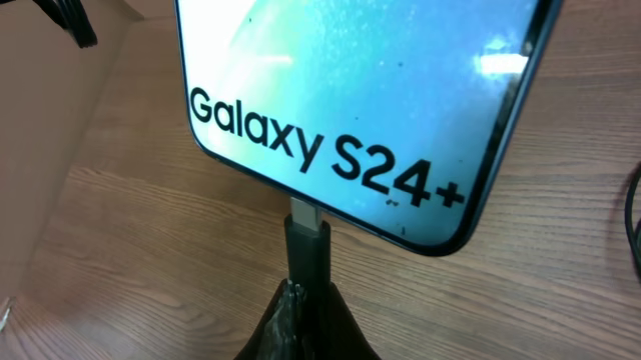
### Do you think the spot at (189, 341) or the spot at (65, 183) is closer to the camera? Use a full sentence.
The spot at (189, 341) and the spot at (65, 183) differ in depth, and the closer of them is the spot at (189, 341).

### Compared with the spot at (114, 174), is the spot at (284, 116) farther from the camera?
no

### I want the one farther from the camera, the spot at (195, 158) or the spot at (582, 31). Use a full sentence.
As for the spot at (195, 158) and the spot at (582, 31), the farther away is the spot at (195, 158).

### Under 100 cm from the camera, the spot at (22, 321)?
yes

### Distance, the spot at (65, 183) to the spot at (114, 174)? Use a full sentence.
A straight line from the spot at (65, 183) to the spot at (114, 174) would be 17.1 cm long.

